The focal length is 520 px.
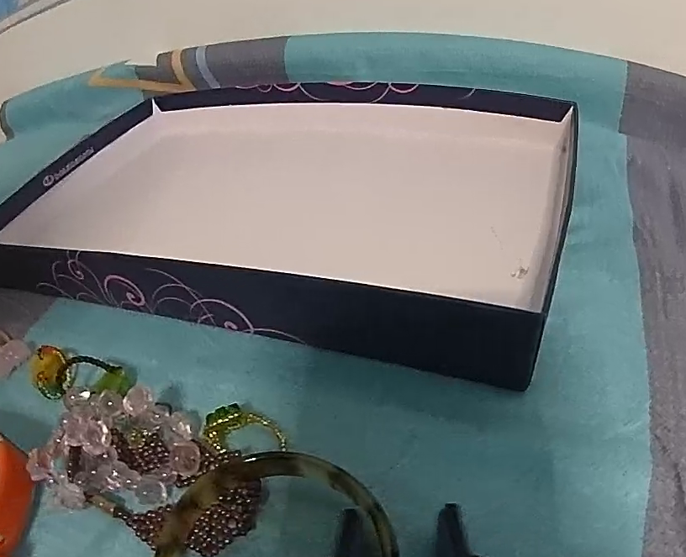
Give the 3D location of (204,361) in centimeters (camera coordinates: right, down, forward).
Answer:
(-4.9, 2.8, 17.5)

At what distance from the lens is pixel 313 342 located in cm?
17.0

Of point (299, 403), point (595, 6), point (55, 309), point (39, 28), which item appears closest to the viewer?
point (299, 403)

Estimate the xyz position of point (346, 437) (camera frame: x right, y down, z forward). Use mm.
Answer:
(1, 45, 142)

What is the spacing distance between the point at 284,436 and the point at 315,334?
36mm

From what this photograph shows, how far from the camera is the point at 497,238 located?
209mm

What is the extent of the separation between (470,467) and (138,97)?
1.596 feet

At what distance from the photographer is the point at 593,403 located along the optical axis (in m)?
0.138

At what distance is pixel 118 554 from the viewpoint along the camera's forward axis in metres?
0.121

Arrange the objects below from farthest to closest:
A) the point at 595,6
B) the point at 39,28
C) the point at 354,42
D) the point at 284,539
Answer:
1. the point at 39,28
2. the point at 354,42
3. the point at 595,6
4. the point at 284,539

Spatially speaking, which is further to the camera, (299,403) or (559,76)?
(559,76)

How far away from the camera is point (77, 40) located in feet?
1.571

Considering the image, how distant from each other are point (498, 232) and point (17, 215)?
0.891ft

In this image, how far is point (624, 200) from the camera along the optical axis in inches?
8.90

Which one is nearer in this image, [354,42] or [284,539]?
[284,539]

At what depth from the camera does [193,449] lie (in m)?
0.140

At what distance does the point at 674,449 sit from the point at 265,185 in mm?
224

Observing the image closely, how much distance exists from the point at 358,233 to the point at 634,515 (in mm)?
155

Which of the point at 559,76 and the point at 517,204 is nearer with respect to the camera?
the point at 517,204

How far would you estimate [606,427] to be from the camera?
131 millimetres

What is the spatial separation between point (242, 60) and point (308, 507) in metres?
0.384

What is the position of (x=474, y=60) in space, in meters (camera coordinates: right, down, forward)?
(0.087, -0.161, 0.339)

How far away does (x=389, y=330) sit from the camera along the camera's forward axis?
152 millimetres
